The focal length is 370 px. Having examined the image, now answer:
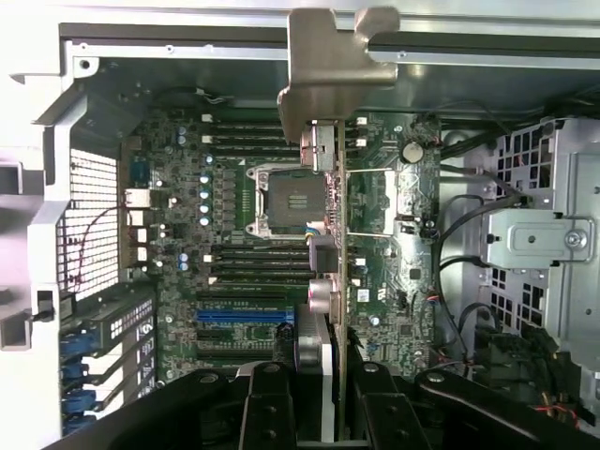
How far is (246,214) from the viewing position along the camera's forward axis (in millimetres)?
369

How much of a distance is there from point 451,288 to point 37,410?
36.7 centimetres

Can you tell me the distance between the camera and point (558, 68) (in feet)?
0.732

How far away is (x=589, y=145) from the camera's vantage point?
291 mm

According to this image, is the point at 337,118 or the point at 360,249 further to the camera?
the point at 360,249

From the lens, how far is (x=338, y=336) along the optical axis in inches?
4.79

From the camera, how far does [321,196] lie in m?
0.367

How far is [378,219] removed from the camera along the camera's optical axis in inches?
14.65

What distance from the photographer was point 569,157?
293mm

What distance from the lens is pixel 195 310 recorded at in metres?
0.376

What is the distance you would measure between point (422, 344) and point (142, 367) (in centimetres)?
27.8

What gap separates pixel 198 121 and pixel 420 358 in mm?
331

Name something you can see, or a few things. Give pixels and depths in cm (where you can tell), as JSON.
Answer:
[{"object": "drive cage", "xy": [540, 240], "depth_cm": 29.6}, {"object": "CPU socket", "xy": [285, 202], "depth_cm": 36.8}, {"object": "gpu", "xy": [331, 234]}]

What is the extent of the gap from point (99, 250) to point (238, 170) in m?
0.144

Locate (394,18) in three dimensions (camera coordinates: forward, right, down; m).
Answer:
(0.095, 0.025, -0.055)

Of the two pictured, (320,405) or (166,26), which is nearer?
(320,405)

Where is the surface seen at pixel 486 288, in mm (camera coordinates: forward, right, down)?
(391, 199, 63)

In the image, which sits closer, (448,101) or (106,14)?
(106,14)
